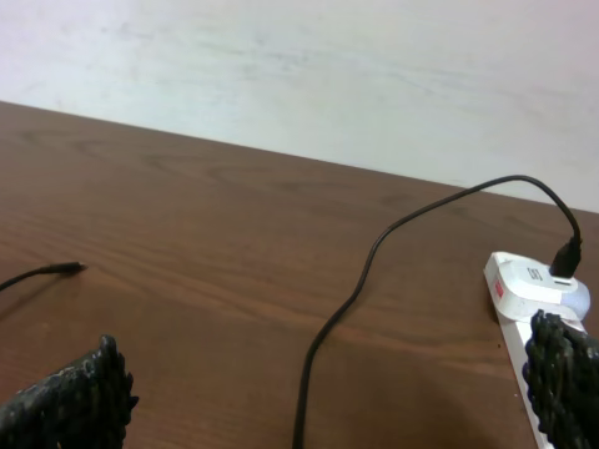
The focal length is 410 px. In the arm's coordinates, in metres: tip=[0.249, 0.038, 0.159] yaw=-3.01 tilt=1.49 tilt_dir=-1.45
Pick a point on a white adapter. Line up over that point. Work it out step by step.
White adapter: pixel (538, 286)
Going straight down, the gripper lands: below the image
Gap right in the image ≈ 0.190 m
Gap up in the image ≈ 0.185 m
Image right, in the arm's axes = (cos(yaw), sin(yaw)) = (cos(-3.01), sin(-3.01)) = (-0.991, -0.131)
Image up, in the arm's axes = (-sin(yaw), cos(yaw)) = (0.131, -0.991)
Move = gap right · image right + gap up · image up = 0.190 · (-0.991, -0.131) + 0.185 · (0.131, -0.991) = (-0.164, -0.208) m
Goal = tip + move = (0.249, 0.038) + (-0.164, -0.208) = (0.085, -0.170) m
Length of the move = √((-0.164)² + (-0.208)²) = 0.265 m
Already lined up (within 0.02 m)? 0.265 ≥ 0.02, so no
